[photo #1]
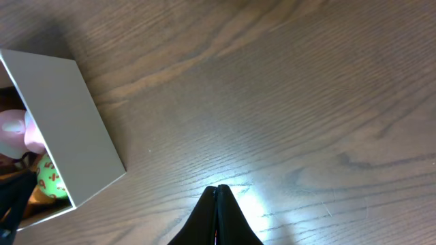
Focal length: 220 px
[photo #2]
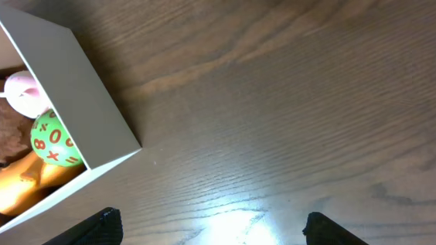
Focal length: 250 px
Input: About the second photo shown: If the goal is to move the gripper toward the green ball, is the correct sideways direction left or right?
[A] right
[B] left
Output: B
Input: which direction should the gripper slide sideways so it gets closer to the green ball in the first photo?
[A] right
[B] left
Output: B
